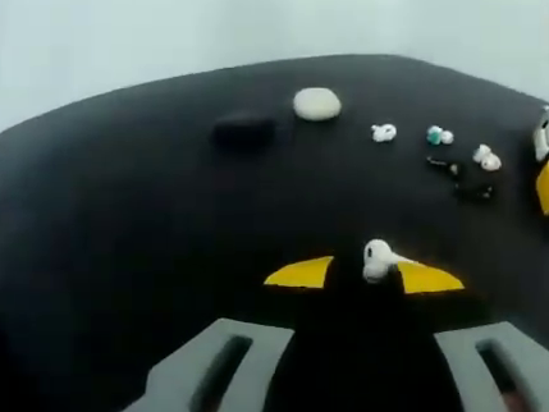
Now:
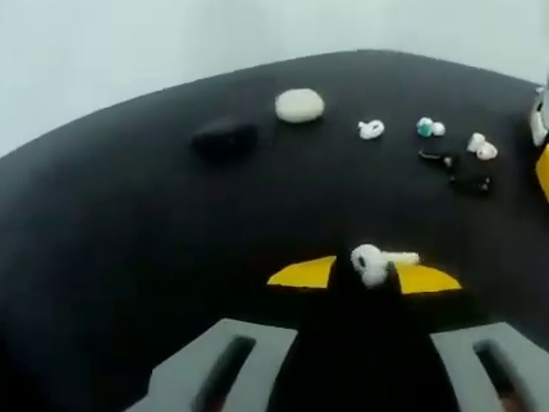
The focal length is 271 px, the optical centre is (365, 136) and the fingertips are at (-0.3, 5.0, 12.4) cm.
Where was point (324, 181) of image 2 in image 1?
[338, 178]
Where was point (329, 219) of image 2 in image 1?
[343, 217]
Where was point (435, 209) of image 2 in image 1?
[441, 214]
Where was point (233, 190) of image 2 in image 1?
[251, 179]
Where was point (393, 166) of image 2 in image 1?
[402, 170]
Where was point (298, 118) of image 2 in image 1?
[316, 116]
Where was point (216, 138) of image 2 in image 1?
[238, 129]
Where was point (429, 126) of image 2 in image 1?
[438, 134]
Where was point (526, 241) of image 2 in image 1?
[522, 248]
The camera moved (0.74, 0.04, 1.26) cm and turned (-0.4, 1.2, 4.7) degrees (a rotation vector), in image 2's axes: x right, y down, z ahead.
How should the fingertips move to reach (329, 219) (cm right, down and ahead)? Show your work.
Same point in image 1: (343, 217)
Lens distortion: small
Corrected for the turn = (343, 217) rotated by (0.4, -1.2, -4.7) degrees = (344, 217)
Disparity in x = 344 − 329 = 15 px
Pixels from centre = 344 − 365 = -21 px
Depth = (focal length × move right − pixels from centre × move ahead) ÷ disparity = (271 × 0.74 − (-21) × 1.26) ÷ 15 = (200.54 − (-26.46)) ÷ 15 = 227 ÷ 15 = 15.1 cm
Right of the camera ≈ -2.1 cm
Down from the camera ≈ 4.8 cm
From the fingertips = (right, down, depth) − fingertips = (-2.1, 4.8, 15.1) − (-0.3, 5.0, 12.4) = (-1.8, -0.2, 2.7) cm
Between the fingers? no
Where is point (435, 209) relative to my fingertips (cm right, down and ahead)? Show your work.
Same point in image 1: (441, 214)
Lens distortion: small
Corrected for the turn = (441, 214) rotated by (0.4, -1.2, -4.7) degrees = (441, 205)
Disparity in x = 441 − 435 = 6 px, too small to triangulate
Depth ≈ 16.4 cm
Right of the camera ≈ 4.4 cm
Down from the camera ≈ 4.6 cm
From the fingertips = (right, down, depth) − fingertips = (4.4, 4.6, 16.4) − (-0.3, 5.0, 12.4) = (4.7, -0.4, 4.0) cm
Between the fingers? no
